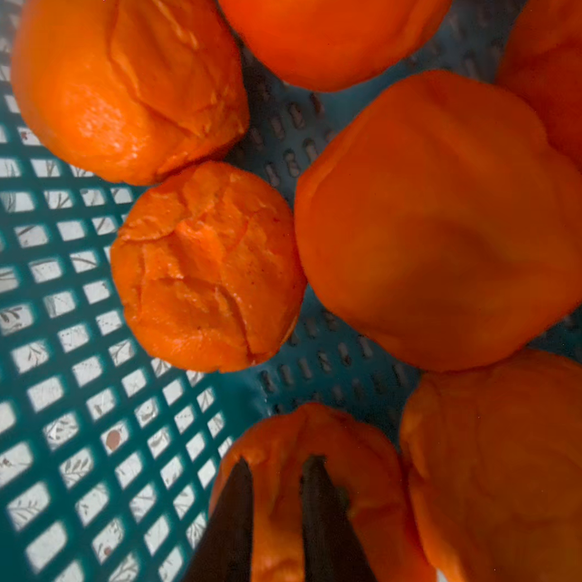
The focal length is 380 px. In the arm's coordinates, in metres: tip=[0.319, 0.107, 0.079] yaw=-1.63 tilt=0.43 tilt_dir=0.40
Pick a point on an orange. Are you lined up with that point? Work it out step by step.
Orange: pixel (556, 500)
Going straight down, the gripper lands at: (289, 467)
Offset right in the image ≈ 0.058 m
Offset up in the image ≈ 0.008 m (measured in the arm's xy plane; from this camera angle, the point appears below the landing spot)
Image right, in the arm's axes = (cos(yaw), sin(yaw)) = (cos(-1.63), sin(-1.63)) = (-0.059, -0.998)
Image up, in the arm's axes = (-sin(yaw), cos(yaw)) = (0.998, -0.059)
Move = offset right * image right + offset up * image up = 0.058 * (-0.059, -0.998) + 0.008 * (0.998, -0.059) = (0.005, -0.058) m
New position = tip + move = (0.319, 0.107) + (0.005, -0.058) = (0.324, 0.049) m
Distance to move = sqrt(0.005^2 + (-0.058)^2) = 0.058 m
Lined up (within 0.02 m)? 0.058 >= 0.02, so no
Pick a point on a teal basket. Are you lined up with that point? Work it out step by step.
Teal basket: pixel (32, 446)
Going straight down, the gripper lands at: (289, 467)
Offset right in the image ≈ -0.065 m
Offset up in the image ≈ 0.007 m
Image right, in the arm's axes = (cos(yaw), sin(yaw)) = (cos(-1.63), sin(-1.63)) = (-0.059, -0.998)
Image up, in the arm's axes = (-sin(yaw), cos(yaw)) = (0.998, -0.059)
Move = offset right * image right + offset up * image up = -0.065 * (-0.059, -0.998) + 0.007 * (0.998, -0.059) = (0.011, 0.064) m
New position = tip + move = (0.319, 0.107) + (0.011, 0.064) = (0.330, 0.171) m
Distance to move = sqrt(0.011^2 + 0.064^2) = 0.065 m
Lined up (within 0.02 m)? 0.065 >= 0.02, so no
